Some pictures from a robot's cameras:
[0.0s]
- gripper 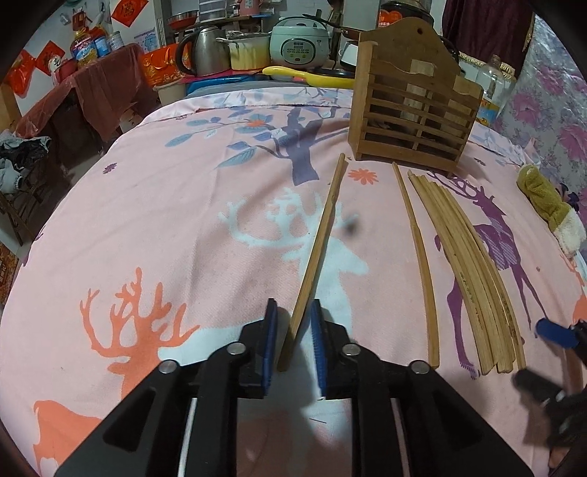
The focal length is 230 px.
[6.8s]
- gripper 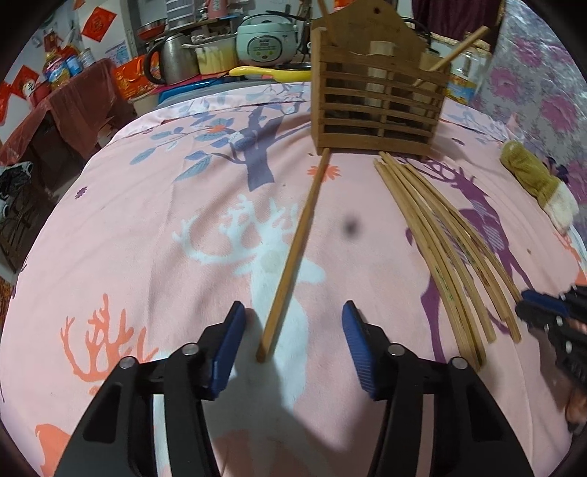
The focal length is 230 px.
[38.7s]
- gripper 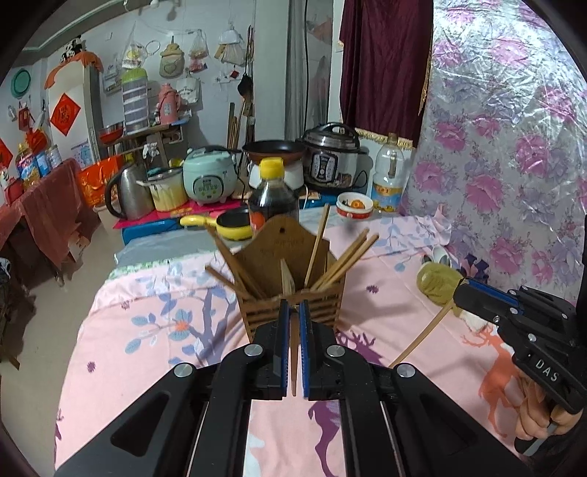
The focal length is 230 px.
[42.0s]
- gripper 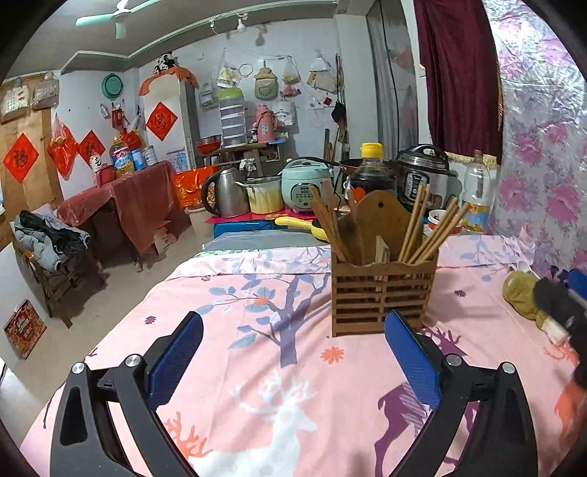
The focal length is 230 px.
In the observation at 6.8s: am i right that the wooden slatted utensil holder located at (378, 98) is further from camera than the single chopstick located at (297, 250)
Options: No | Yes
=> Yes
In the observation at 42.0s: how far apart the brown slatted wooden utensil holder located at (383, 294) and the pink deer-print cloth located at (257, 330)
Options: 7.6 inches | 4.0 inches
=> 7.6 inches
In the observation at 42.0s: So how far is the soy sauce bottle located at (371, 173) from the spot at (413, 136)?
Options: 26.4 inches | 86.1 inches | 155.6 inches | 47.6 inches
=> 86.1 inches
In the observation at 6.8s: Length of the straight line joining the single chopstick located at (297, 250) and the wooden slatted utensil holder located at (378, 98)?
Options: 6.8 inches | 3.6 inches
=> 6.8 inches
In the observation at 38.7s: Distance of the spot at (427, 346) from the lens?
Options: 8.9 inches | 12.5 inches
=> 12.5 inches
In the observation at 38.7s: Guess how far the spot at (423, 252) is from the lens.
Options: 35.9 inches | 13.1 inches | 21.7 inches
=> 21.7 inches
